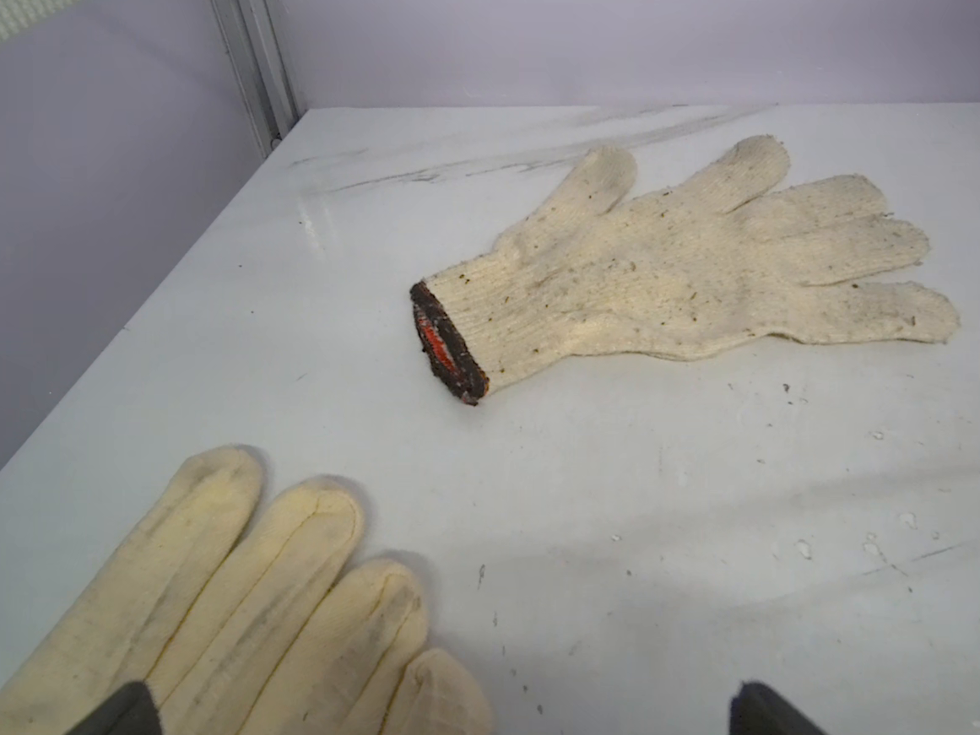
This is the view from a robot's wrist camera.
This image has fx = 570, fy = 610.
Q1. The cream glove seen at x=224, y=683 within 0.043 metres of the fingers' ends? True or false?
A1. false

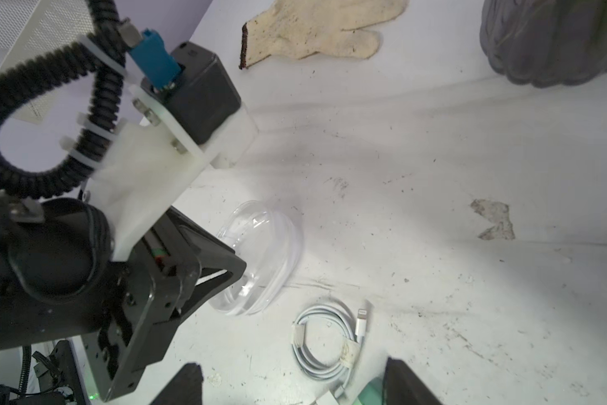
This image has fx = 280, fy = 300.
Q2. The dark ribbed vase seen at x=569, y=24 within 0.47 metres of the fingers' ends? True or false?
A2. true

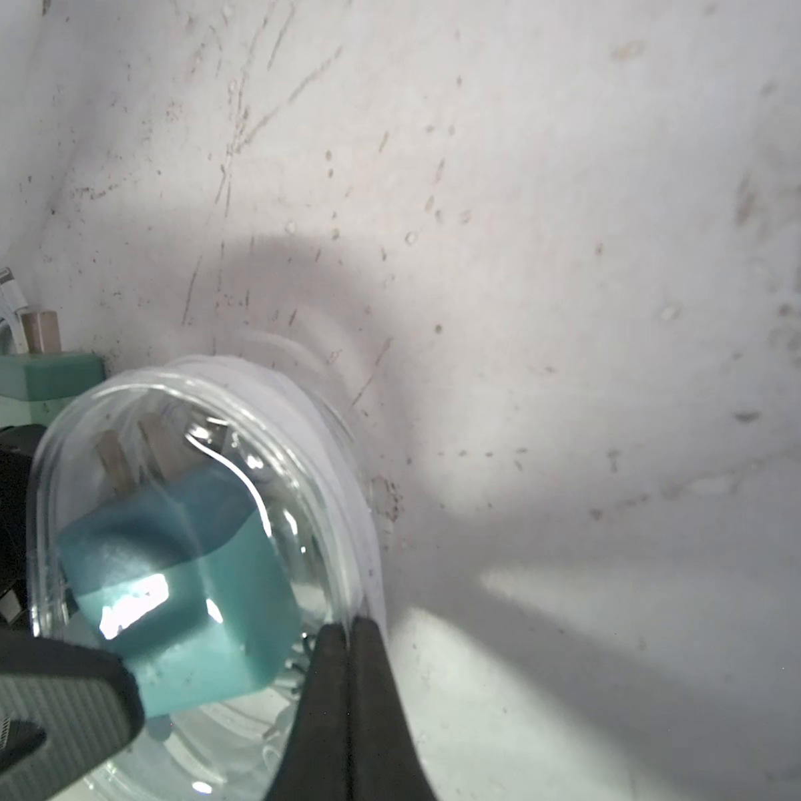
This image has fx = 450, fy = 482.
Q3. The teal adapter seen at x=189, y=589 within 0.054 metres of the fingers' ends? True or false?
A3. true

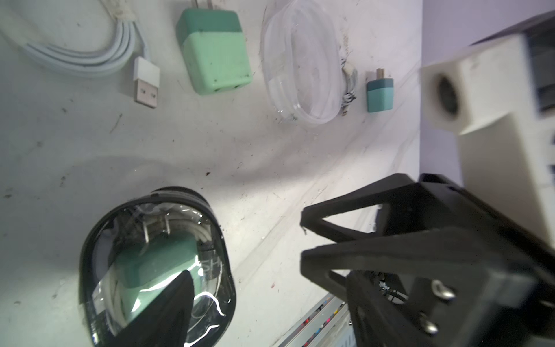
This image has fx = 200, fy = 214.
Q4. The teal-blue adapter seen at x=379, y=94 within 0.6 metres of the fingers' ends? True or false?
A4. true

